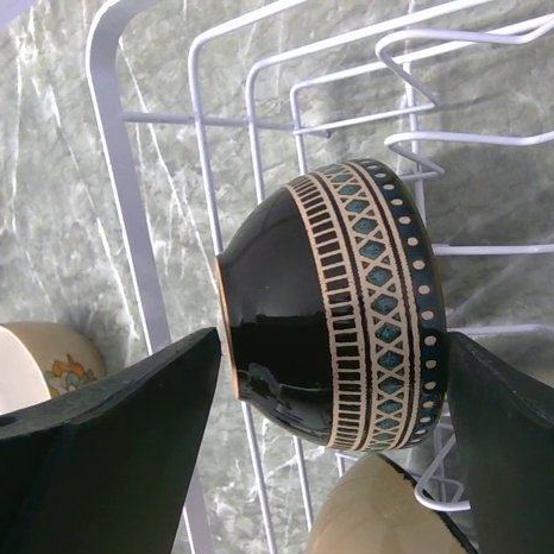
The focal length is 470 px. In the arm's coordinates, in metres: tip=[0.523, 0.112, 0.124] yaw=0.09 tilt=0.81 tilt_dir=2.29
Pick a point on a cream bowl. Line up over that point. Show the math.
Cream bowl: pixel (385, 523)
Spot straight below the gripper: (328, 340)
Gap right in the picture ≈ 0.015 m
Gap up in the picture ≈ -0.075 m
Picture right, in the arm's axes = (cos(yaw), sin(yaw)) = (cos(0.09), sin(0.09)) = (0.996, 0.090)
Picture up, in the arm's axes = (-sin(yaw), cos(yaw)) = (-0.090, 0.996)
Move = gap right × picture right + gap up × picture up = 0.015 × (0.996, 0.090) + (-0.075) × (-0.090, 0.996) = (0.022, -0.073) m
New position = tip + move = (0.523, 0.112) + (0.022, -0.073) = (0.545, 0.039) m
Length of the move = √(0.022² + (-0.073)²) = 0.076 m
Lined up to begin with (within 0.02 m)? 0.076 ≥ 0.02, so no
